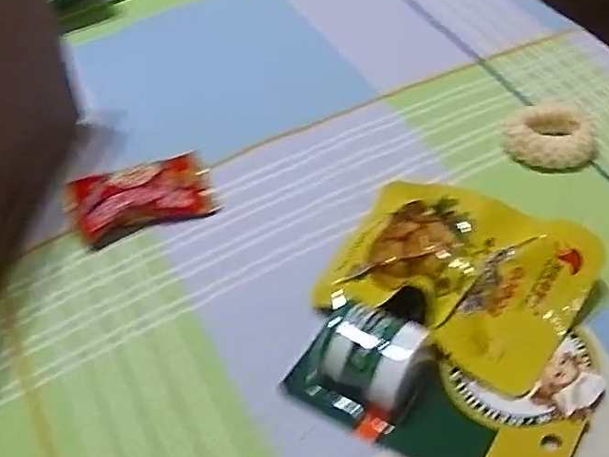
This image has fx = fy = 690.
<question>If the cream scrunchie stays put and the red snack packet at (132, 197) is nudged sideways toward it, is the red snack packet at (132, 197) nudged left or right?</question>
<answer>right</answer>
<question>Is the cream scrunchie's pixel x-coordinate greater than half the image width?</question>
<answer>yes</answer>
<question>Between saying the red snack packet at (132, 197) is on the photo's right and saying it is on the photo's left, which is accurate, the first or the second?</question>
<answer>the second</answer>
